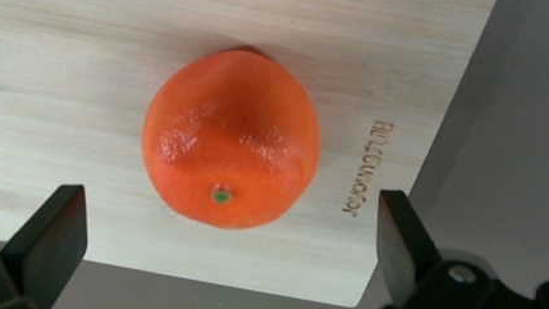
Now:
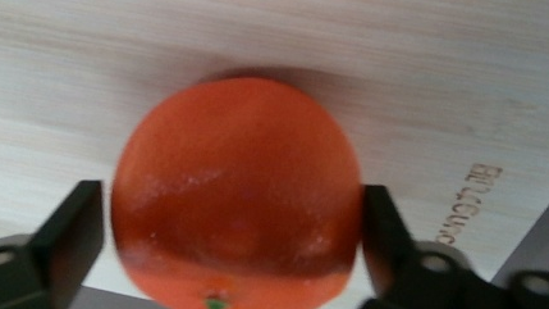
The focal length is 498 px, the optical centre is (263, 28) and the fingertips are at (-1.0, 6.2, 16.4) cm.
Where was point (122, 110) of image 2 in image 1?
[124, 84]
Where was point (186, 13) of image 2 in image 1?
[179, 7]
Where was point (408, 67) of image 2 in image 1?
[327, 46]
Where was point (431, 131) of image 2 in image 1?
[344, 95]
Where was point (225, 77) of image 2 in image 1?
[206, 54]
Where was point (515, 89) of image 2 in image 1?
[395, 61]
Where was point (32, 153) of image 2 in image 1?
[46, 124]
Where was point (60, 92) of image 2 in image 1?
[78, 70]
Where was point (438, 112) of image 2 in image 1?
[348, 80]
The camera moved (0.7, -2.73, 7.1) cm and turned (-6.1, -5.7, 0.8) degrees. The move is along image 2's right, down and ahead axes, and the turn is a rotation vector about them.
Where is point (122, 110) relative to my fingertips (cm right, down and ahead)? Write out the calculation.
Match in image 1: (124, 84)
Lens distortion: small
With the camera's turn undone = (124, 84) rotated by (6.1, 5.7, -0.8) degrees = (177, 32)
Disparity in y = 32 - 110 = -78 px
Pixels from centre = 32 - 28 = 4 px
Depth = (focal length * move down - pixels from centre * move ahead) / disparity = (498 * (-2.73) - 4 * 7.1) / (-78) = (-1359.54 - 28.4) / (-78) = -1387.94 / (-78) = 17.8 cm
Right of the camera = (x - centre x) * depth / focal length = (122 - 263) * 17.8 / 498 = -5.0 cm
Down from the camera = (y - centre y) * depth / focal length = (110 - 28) * 17.8 / 498 = 2.9 cm
Offset = (right, down, depth) - fingertips = (-5.0, 2.9, 17.8) - (-1.0, 6.2, 16.4) = (-4.0, -3.3, 1.4) cm
Is that point where the fingertips would close? no
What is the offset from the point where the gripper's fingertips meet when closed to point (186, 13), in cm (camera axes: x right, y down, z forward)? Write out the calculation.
Match in image 1: (179, 7)
Lens distortion: small
With the camera's turn undone = (179, 7) rotated by (6.1, 5.7, -0.8) degrees = (228, -45)
Disparity in y = -45 - 13 = -58 px
Pixels from centre = -45 - 28 = -73 px
Depth = (focal length * move down - pixels from centre * move ahead) / disparity = (498 * (-2.73) - (-73) * 7.1) / (-58) = (-1359.54 - (-518.3)) / (-58) = -841.24 / (-58) = 14.5 cm
Right of the camera = (x - centre x) * depth / focal length = (186 - 263) * 14.5 / 498 = -2.2 cm
Down from the camera = (y - centre y) * depth / focal length = (13 - 28) * 14.5 / 498 = -0.4 cm
Offset = (right, down, depth) - fingertips = (-2.2, -0.4, 14.5) - (-1.0, 6.2, 16.4) = (-1.2, -6.6, -1.9) cm
Is that point where the fingertips would close? no
